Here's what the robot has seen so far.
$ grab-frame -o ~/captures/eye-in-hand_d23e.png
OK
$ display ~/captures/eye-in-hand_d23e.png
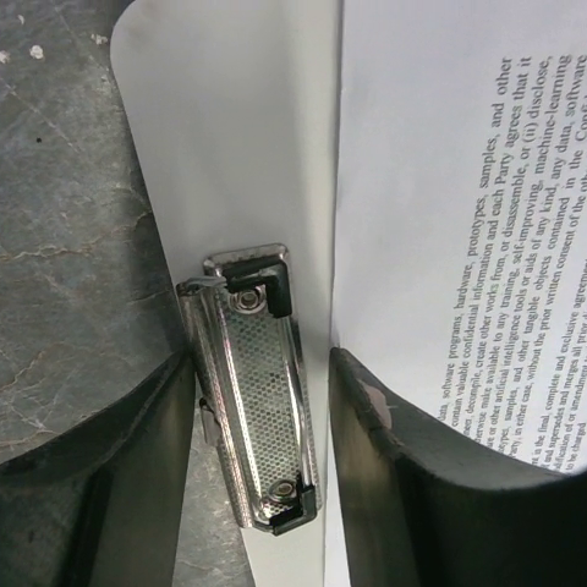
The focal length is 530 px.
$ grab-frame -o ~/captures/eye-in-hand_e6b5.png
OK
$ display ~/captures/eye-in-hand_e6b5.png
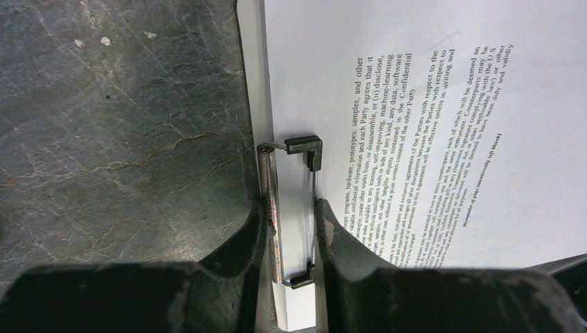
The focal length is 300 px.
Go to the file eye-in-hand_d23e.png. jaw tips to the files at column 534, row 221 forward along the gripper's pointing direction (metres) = 0.02
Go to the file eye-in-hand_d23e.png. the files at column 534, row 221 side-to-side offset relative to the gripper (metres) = right 0.07
